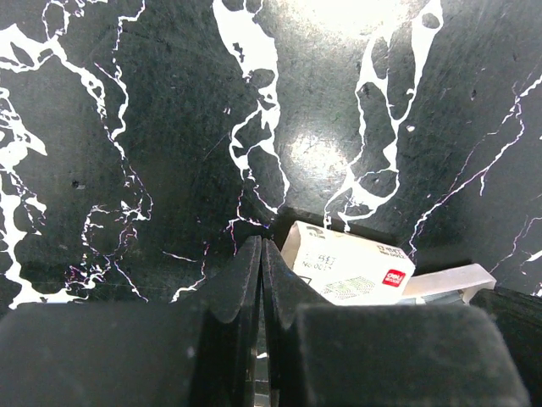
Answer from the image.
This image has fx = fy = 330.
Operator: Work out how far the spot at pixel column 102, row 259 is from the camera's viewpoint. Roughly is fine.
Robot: 15cm
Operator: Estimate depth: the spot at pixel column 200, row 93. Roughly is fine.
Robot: 12cm
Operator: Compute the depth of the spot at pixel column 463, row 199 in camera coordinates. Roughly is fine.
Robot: 15cm
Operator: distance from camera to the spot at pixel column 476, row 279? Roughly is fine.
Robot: 16cm
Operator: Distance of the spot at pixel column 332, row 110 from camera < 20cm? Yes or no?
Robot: yes
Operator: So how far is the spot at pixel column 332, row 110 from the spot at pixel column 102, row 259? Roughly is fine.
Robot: 12cm
